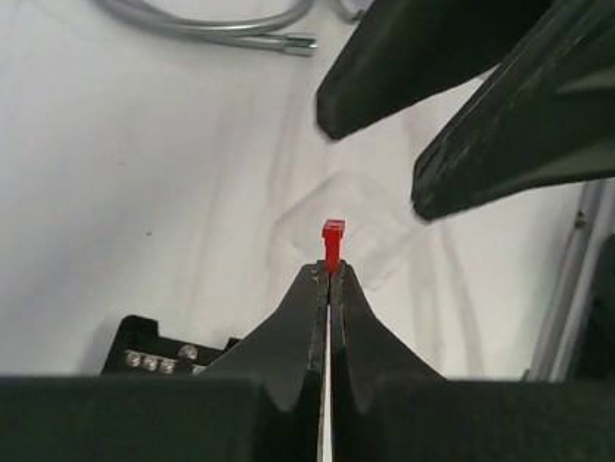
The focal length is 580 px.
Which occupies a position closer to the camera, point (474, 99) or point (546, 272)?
point (474, 99)

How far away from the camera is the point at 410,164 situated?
1.683 ft

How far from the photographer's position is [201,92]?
20.09 inches

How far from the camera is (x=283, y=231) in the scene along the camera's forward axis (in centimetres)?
44.2

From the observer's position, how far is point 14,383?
36mm

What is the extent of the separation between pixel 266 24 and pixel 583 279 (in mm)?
375

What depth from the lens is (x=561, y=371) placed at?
42.2 centimetres

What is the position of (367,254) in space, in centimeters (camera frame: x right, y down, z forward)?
(4.7, 1.8, 44.6)

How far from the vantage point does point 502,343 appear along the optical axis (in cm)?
42.8

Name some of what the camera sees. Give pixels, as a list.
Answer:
- small red fuse [331,239]
- clear square cover [366,214]

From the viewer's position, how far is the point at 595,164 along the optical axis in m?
0.125

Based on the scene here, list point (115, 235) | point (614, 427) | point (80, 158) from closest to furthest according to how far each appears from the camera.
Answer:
point (614, 427)
point (115, 235)
point (80, 158)

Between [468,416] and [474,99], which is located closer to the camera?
[468,416]

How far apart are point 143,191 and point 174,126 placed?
75 mm

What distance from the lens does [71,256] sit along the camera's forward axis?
0.393 meters

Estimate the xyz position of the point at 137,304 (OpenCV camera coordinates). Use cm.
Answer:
(-11.0, 4.8, 38.3)

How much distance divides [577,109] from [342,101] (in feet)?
0.167

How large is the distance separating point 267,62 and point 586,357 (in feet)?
1.242
